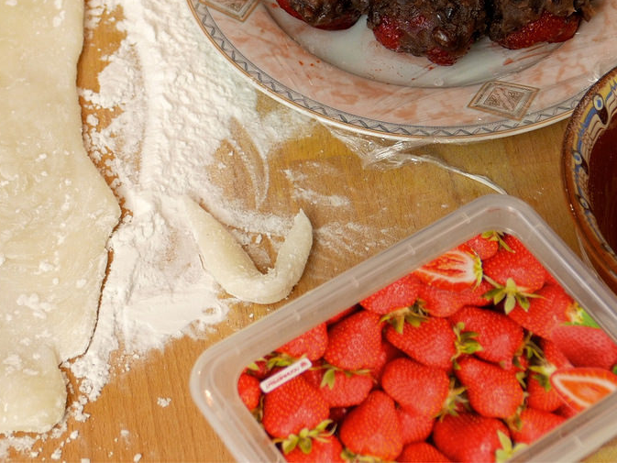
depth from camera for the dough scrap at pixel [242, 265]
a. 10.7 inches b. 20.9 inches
b
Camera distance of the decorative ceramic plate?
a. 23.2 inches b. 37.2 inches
a
